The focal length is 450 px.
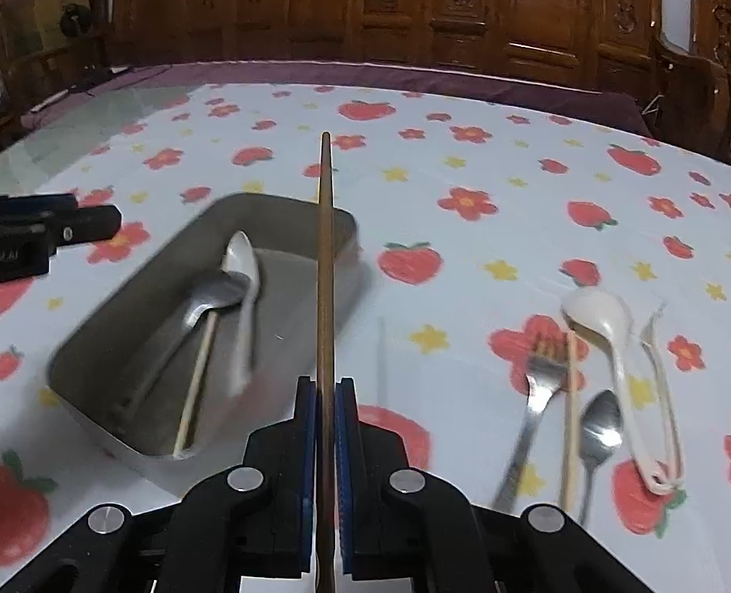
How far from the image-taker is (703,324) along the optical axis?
28.7 cm

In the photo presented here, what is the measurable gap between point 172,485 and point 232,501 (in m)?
0.158

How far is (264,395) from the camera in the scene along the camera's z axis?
0.219 m

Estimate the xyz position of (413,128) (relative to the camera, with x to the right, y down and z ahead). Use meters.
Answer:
(0.065, -0.216, 0.547)

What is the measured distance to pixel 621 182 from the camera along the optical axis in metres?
0.446

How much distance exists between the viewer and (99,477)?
21.3cm

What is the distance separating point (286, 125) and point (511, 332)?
1.426ft

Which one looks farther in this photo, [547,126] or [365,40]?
[365,40]

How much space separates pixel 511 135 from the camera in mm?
531

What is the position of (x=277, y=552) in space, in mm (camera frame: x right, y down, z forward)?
(-14, 43, 65)

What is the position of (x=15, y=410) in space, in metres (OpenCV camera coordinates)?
(-0.249, 0.086, 0.240)

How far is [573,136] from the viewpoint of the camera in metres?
0.535

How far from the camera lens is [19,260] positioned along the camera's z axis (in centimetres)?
12.3

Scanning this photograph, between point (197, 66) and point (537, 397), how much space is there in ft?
5.190

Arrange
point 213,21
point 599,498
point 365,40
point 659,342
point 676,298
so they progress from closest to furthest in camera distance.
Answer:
point 599,498 → point 659,342 → point 676,298 → point 365,40 → point 213,21

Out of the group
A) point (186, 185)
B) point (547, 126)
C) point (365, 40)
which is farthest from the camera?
point (365, 40)

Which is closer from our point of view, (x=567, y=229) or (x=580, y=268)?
(x=580, y=268)

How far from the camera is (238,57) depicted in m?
1.386

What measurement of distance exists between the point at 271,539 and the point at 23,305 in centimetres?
39.2

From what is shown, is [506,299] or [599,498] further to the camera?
[506,299]

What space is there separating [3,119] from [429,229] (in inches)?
75.28

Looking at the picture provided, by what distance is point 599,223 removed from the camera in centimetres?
38.5

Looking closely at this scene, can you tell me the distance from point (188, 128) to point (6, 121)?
147.0 centimetres
